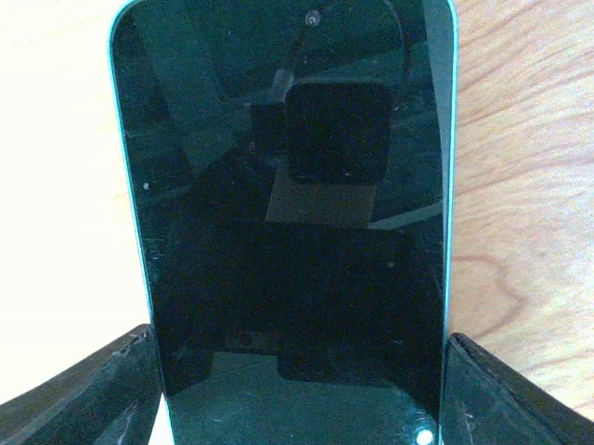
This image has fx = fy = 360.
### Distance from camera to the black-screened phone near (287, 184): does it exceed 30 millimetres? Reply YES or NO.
YES

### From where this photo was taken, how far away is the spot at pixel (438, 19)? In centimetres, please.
Roughly 7.0 centimetres from the viewpoint.

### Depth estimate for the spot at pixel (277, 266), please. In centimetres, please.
It's 8.1 centimetres away.

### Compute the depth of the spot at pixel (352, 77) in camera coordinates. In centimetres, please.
Roughly 7.4 centimetres from the viewpoint.

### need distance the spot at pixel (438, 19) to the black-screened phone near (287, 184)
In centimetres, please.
They're about 4.4 centimetres apart.

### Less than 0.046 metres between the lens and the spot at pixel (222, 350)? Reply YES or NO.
NO

